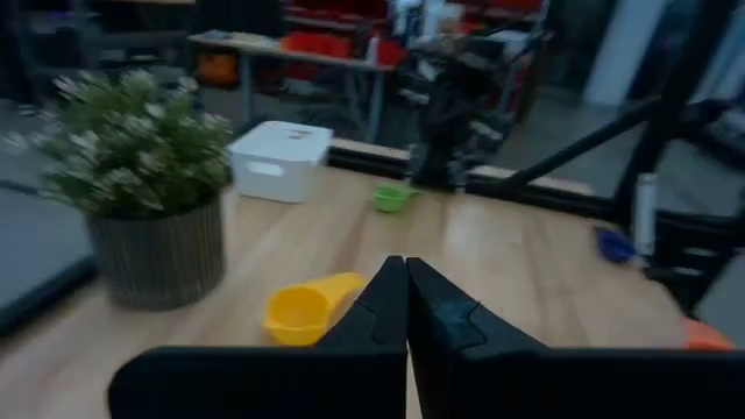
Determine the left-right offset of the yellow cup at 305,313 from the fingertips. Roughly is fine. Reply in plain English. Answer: 0.09 meters left.
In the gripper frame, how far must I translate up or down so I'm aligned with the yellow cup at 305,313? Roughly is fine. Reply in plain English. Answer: Looks like 0.18 meters down.
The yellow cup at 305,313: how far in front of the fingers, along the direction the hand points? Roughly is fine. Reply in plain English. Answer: Approximately 0.25 meters.
